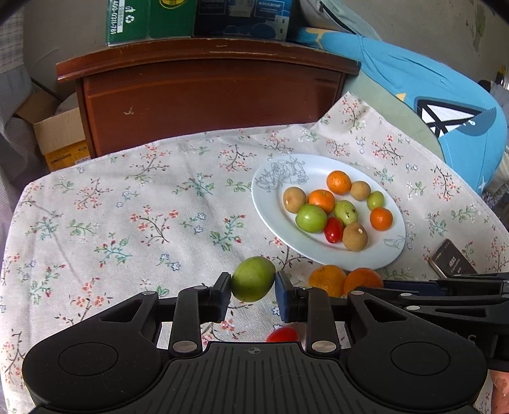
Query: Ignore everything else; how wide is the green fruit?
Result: 26 millimetres.
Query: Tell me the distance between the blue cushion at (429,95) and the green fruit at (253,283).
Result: 363 millimetres.
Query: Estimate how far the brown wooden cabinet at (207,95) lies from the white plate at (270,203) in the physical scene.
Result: 192 millimetres.
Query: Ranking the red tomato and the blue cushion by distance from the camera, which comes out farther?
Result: The blue cushion.
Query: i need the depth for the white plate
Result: 259 millimetres.
